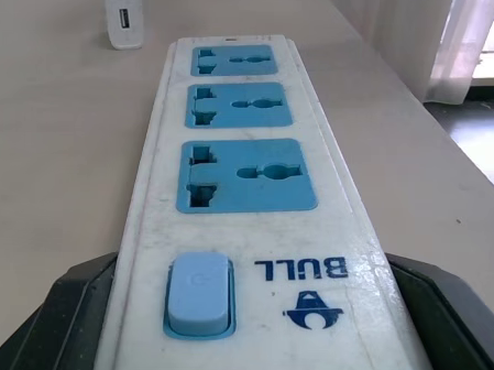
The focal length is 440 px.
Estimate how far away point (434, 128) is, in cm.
19.6
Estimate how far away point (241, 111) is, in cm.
13.8
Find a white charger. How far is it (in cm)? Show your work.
Position in the image: (123, 0)
Endpoints: (106, 10), (141, 7)
Size in the image = √((141 − 106)² + (10 − 7)²) = 35 px
Physical size ≈ 2.1 cm
Depth = focal length × physical size / size in the image = 440 × 2.1 / 35 = 26.4 cm
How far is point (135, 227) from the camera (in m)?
0.10
